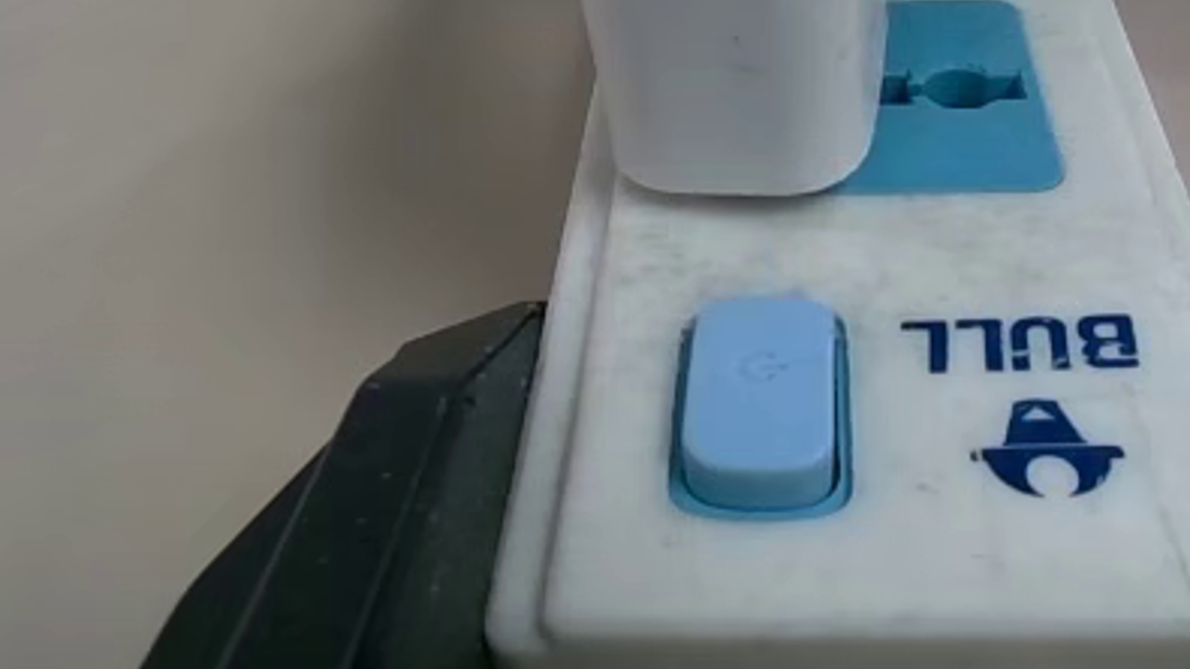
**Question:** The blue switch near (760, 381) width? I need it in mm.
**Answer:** That'd be about 12 mm.

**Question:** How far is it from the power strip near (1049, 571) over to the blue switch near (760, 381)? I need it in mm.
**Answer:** approx 24 mm

